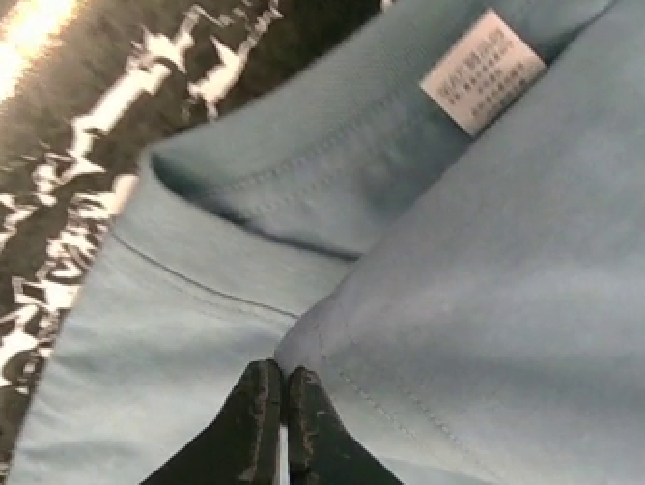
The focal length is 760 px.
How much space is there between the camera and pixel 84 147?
0.656ft

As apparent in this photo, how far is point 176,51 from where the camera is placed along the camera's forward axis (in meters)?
0.194

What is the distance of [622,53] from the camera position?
0.197 m

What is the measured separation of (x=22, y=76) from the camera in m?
0.193

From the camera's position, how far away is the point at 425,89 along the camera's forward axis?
0.199 m

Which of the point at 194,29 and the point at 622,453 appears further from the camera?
the point at 622,453

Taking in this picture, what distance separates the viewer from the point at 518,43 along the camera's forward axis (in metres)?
0.195

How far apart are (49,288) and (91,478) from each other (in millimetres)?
63

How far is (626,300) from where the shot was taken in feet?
0.679

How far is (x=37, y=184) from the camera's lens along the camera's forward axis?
7.94 inches

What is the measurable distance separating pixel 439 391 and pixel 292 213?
62 mm

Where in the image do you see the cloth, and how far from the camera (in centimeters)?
[603, 211], 20.3 centimeters

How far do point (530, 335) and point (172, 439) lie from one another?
0.361 ft

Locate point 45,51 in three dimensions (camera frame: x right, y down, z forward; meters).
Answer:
(-0.070, -0.048, 0.191)

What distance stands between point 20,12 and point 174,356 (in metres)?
0.100

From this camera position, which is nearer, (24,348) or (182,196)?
(182,196)

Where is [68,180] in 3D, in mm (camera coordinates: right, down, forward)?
(-69, -17, 202)
